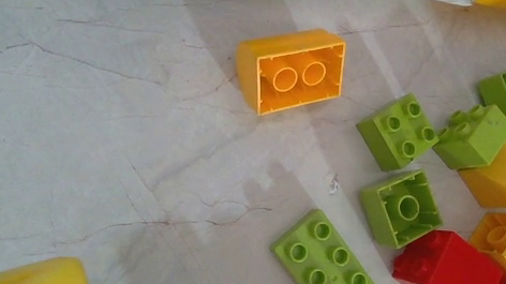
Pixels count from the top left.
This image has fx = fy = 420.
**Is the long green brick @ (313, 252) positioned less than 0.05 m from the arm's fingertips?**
No.

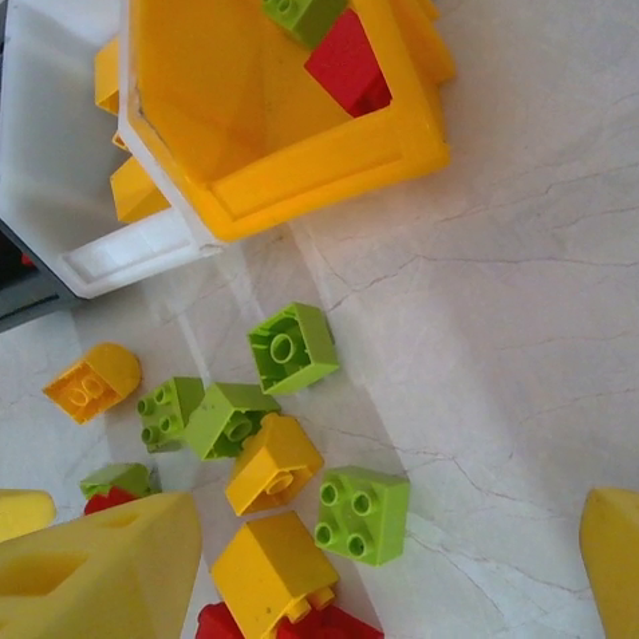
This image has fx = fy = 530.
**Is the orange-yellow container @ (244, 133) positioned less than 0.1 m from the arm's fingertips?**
No.

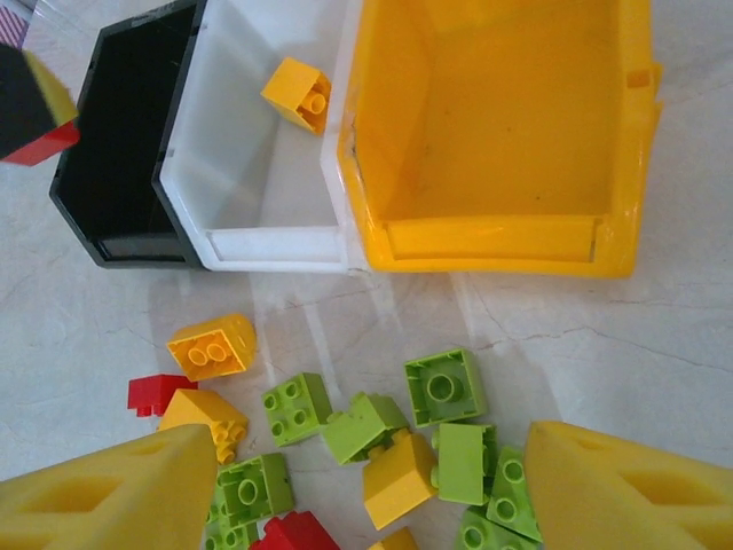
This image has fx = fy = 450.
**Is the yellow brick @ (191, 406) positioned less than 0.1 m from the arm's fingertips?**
No.

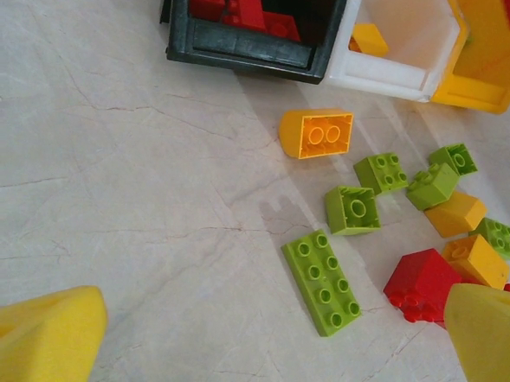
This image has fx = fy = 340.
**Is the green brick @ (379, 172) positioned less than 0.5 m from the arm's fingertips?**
Yes.

